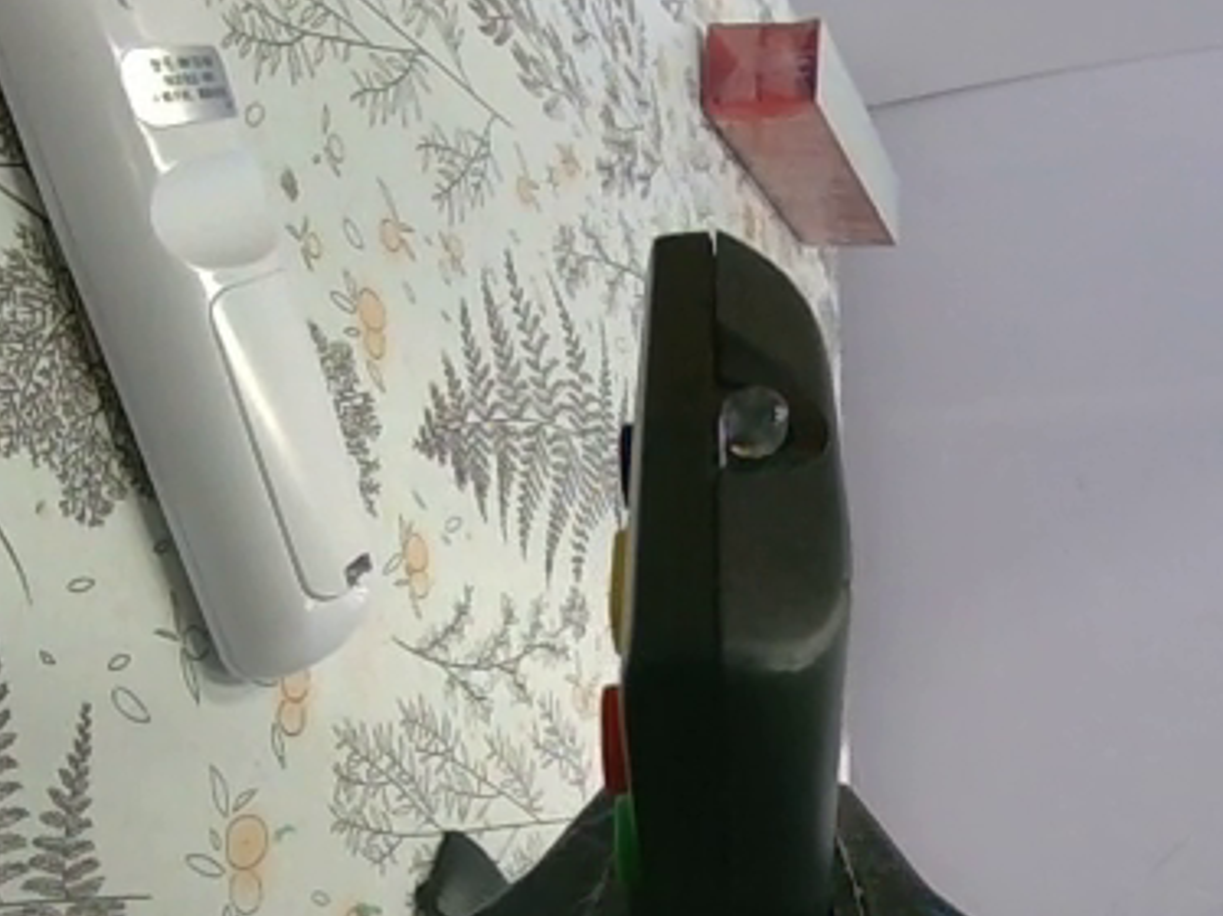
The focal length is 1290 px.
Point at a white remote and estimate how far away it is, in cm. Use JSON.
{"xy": [103, 34], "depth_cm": 20.3}
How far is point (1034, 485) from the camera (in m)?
0.861
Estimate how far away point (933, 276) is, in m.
0.905
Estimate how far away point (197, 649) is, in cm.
24.5
